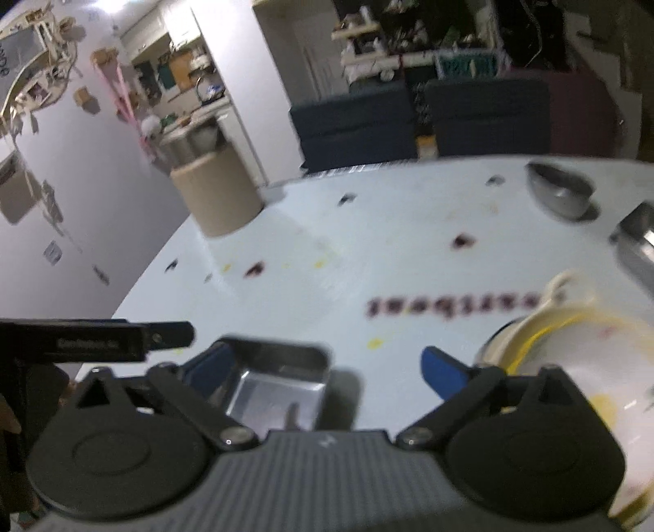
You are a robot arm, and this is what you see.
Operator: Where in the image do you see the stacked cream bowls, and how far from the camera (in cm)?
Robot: <572, 348>, 17.4 cm
